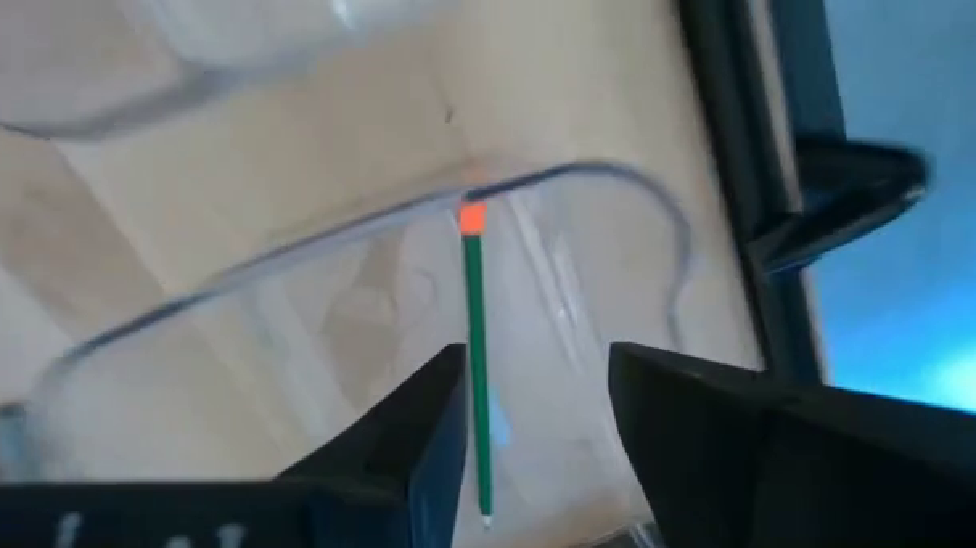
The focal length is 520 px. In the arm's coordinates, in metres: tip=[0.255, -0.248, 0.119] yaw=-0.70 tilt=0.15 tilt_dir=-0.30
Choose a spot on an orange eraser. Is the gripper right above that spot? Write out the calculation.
Orange eraser: pixel (475, 211)
Going straight down, the gripper lands at: (469, 236)
Offset right in the picture ≈ 0.003 m
Offset up in the picture ≈ 0.012 m
Picture right, in the arm's axes = (cos(yaw), sin(yaw)) = (cos(-0.70), sin(-0.70)) = (0.765, -0.644)
Picture up, in the arm's axes = (-sin(yaw), cos(yaw)) = (0.644, 0.765)
Move = offset right · picture right + offset up · picture up = 0.003 · (0.765, -0.644) + 0.012 · (0.644, 0.765) = (0.010, 0.007) m
Target = tip + move = (0.255, -0.248) + (0.010, 0.007) = (0.265, -0.241) m
Length of the move = √(0.010² + 0.007²) = 0.012 m
Lined up (within 0.02 m)? 0.012 < 0.02, so yes
